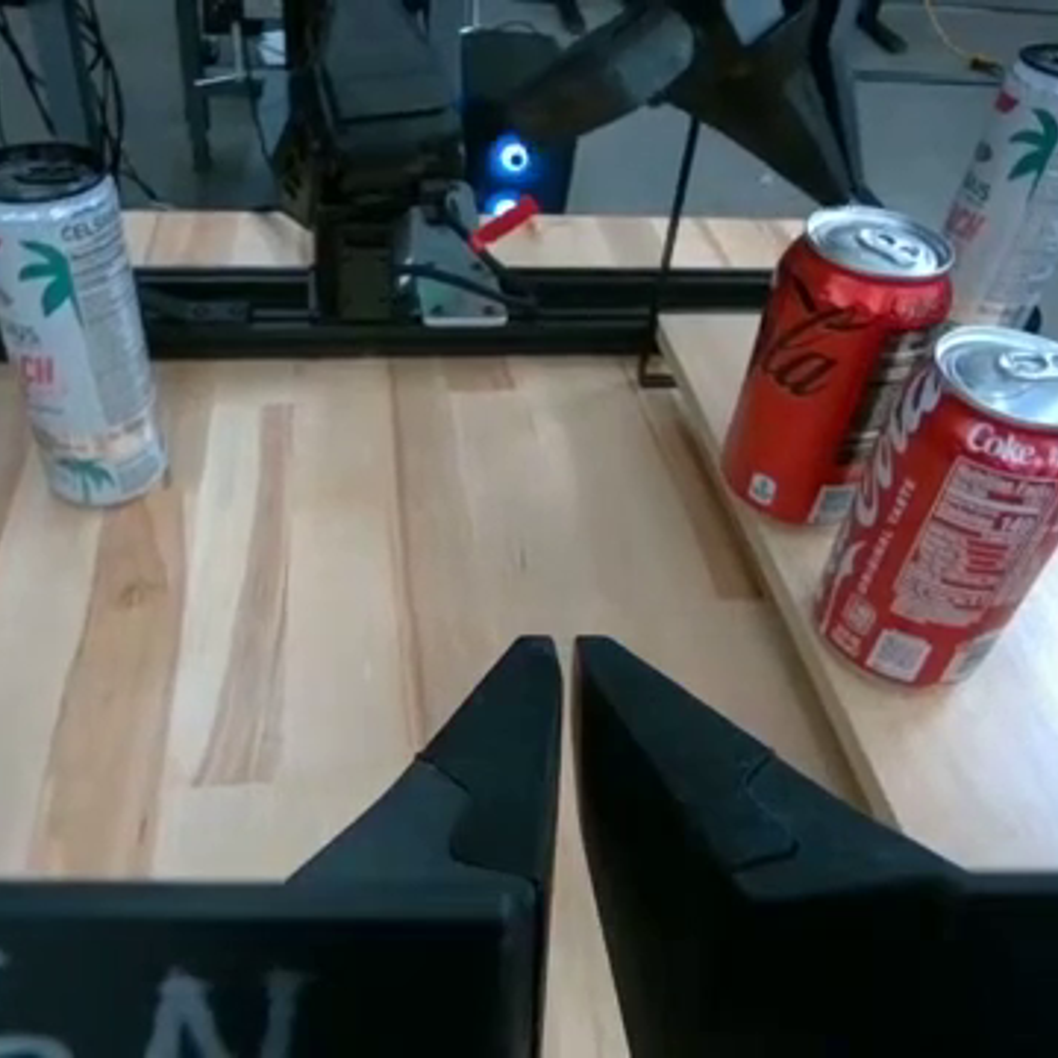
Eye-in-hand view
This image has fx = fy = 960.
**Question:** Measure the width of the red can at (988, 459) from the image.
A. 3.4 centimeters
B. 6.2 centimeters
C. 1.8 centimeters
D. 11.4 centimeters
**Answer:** B

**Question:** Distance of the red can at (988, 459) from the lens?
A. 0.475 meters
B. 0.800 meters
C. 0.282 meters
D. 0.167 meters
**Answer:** C

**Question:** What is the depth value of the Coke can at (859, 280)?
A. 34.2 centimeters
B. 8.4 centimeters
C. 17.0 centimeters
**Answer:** A

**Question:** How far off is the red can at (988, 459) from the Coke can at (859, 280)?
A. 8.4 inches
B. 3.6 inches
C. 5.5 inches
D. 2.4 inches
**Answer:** B

